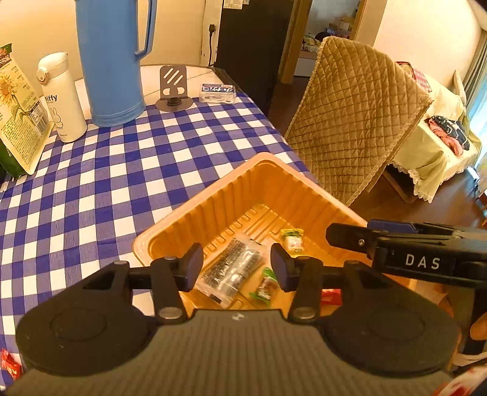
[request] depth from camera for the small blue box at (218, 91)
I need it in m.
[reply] That's 0.493 m.
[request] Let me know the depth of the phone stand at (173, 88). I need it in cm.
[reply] Approximately 43.8 cm.
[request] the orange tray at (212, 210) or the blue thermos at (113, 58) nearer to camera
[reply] Going with the orange tray.
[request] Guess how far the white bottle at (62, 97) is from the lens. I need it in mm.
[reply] Approximately 298 mm.
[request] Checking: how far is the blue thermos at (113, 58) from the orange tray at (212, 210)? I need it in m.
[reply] Just about 0.343 m.
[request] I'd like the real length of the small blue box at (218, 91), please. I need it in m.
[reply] About 0.085 m, I think.
